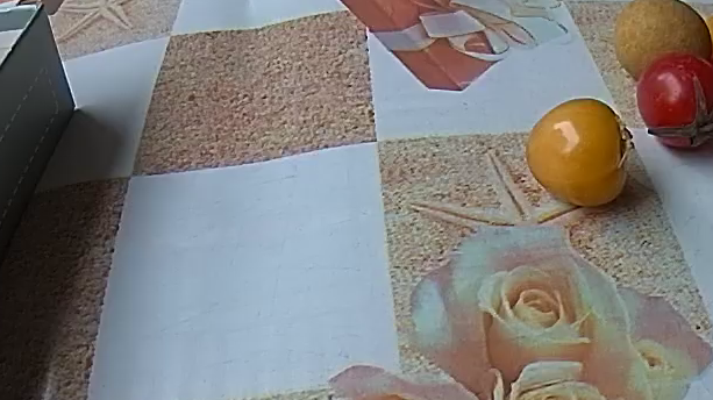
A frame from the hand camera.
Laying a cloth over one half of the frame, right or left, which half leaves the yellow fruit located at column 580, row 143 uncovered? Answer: left
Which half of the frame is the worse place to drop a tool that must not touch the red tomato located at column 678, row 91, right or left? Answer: right
